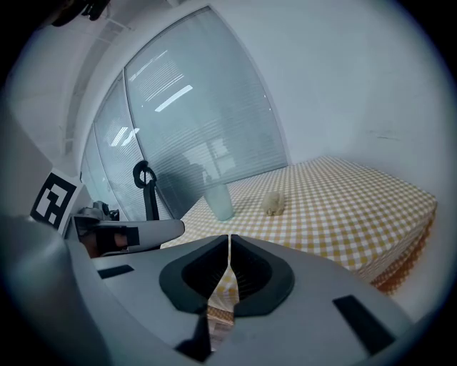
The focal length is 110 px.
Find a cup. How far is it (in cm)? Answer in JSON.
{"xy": [220, 200], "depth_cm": 29.7}
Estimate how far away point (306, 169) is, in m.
0.449
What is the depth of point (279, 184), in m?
0.413
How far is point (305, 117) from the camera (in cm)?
48.1
